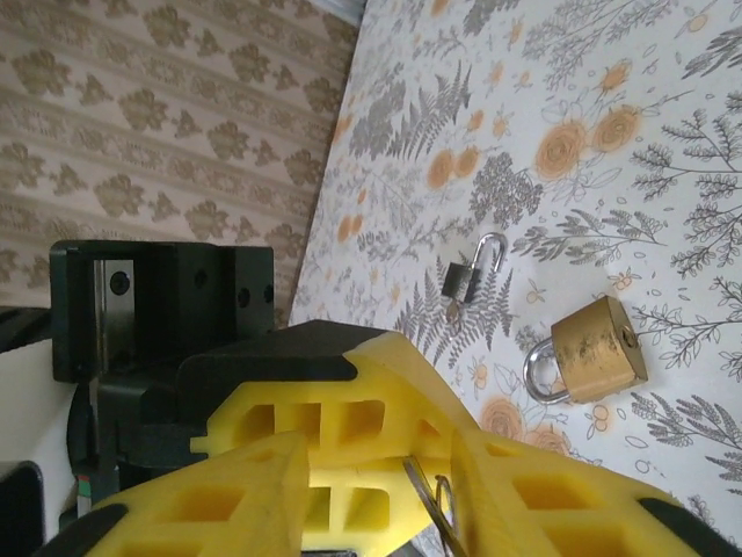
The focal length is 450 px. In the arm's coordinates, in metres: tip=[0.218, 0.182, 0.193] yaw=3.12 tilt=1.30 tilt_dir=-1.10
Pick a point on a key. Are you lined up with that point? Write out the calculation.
Key: at (427, 501)
Going straight down, the gripper lands at: (419, 455)
Gap right in the image ≈ -0.004 m
Gap up in the image ≈ -0.008 m
Image right, in the arm's axes = (cos(yaw), sin(yaw)) = (cos(3.12), sin(3.12)) = (-1.000, 0.022)
Image up, in the arm's axes = (-sin(yaw), cos(yaw)) = (-0.022, -1.000)
Move = gap right × image right + gap up × image up = -0.004 × (-1.000, 0.022) + (-0.008) × (-0.022, -1.000) = (0.004, 0.008) m
Goal = tip + move = (0.218, 0.182) + (0.004, 0.008) = (0.222, 0.190) m
Length of the move = √(0.004² + 0.008²) = 0.009 m
Lined up (within 0.02 m)? 0.009 < 0.02, so yes
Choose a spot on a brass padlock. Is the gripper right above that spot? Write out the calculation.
Brass padlock: at (594, 348)
Going straight down, the gripper lands at: (419, 455)
Gap right in the image ≈ -0.047 m (measured in the arm's xy plane; from this camera angle, the point appears right of the landing spot)
Gap up in the image ≈ 0.074 m
Image right, in the arm's axes = (cos(yaw), sin(yaw)) = (cos(3.12), sin(3.12)) = (-1.000, 0.022)
Image up, in the arm's axes = (-sin(yaw), cos(yaw)) = (-0.022, -1.000)
Move = gap right × image right + gap up × image up = -0.047 × (-1.000, 0.022) + 0.074 × (-0.022, -1.000) = (0.045, -0.075) m
Goal = tip + move = (0.218, 0.182) + (0.045, -0.075) = (0.263, 0.107) m
Length of the move = √(0.045² + (-0.075)²) = 0.087 m
Lined up (within 0.02 m)? 0.087 ≥ 0.02, so no
